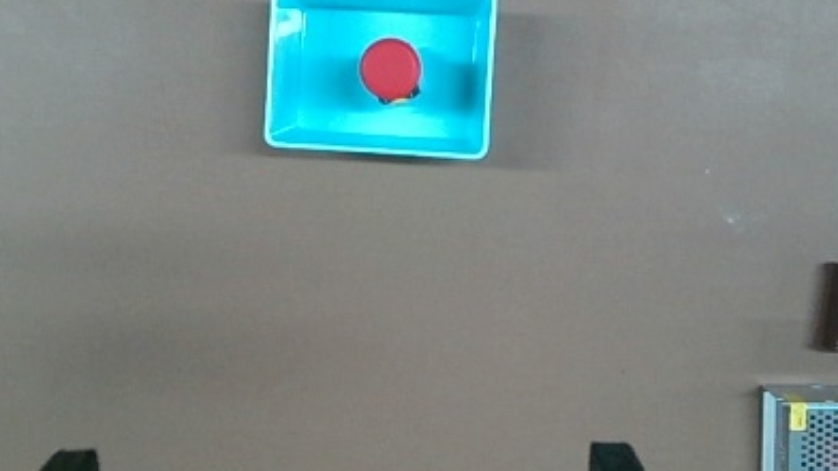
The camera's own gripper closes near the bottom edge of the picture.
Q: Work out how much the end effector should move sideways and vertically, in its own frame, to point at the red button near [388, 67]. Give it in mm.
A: Move the gripper 1 millimeter to the right and 84 millimeters up.
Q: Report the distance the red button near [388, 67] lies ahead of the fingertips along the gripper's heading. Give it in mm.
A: Around 377 millimeters to go.
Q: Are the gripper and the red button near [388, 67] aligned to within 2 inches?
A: No.
